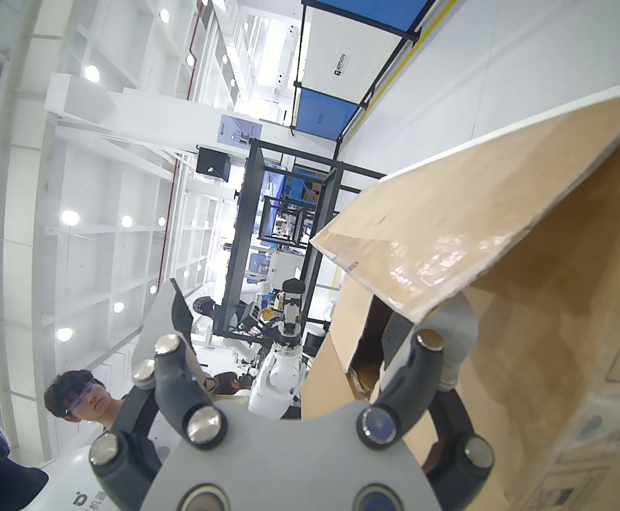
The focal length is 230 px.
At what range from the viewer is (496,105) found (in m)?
1.076

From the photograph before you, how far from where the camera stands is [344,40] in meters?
2.399

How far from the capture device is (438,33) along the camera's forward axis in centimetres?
177.2

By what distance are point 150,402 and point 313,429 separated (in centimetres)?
5.5

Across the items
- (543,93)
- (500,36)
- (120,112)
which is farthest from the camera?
(120,112)

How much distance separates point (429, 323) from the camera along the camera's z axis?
7.7 cm

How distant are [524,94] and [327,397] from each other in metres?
1.450

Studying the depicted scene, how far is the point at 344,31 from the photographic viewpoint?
2.281 metres

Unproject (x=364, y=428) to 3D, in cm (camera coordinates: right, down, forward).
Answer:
(1.5, 4.3, 5.7)

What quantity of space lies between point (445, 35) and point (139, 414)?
2.697 m

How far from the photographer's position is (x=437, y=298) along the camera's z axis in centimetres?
7.6

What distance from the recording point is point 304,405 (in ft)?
1.228

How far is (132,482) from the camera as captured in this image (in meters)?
0.059

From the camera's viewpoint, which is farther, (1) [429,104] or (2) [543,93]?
(1) [429,104]

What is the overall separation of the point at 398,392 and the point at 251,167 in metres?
0.917

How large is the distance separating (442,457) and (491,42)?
198.7 cm

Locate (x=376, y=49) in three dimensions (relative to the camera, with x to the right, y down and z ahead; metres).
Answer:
(0.799, -2.295, 2.401)

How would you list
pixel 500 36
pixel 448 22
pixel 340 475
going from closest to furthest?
pixel 340 475 < pixel 500 36 < pixel 448 22

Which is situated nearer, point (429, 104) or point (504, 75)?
point (504, 75)

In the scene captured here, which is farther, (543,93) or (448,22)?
(448,22)

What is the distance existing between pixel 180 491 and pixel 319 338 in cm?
151.3

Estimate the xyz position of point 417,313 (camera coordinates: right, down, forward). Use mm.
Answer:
(38, 19, 77)

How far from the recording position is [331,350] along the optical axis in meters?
0.356
